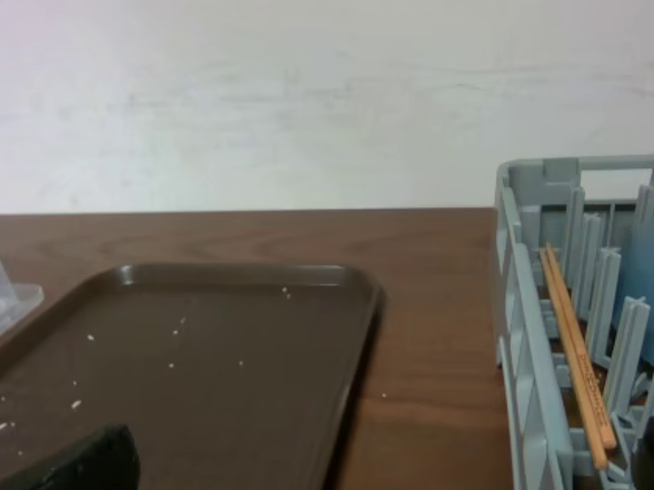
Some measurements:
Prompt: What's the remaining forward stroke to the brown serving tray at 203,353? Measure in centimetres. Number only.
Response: 26.8

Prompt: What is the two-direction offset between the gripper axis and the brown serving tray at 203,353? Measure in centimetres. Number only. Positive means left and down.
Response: [14.0, 15.0]

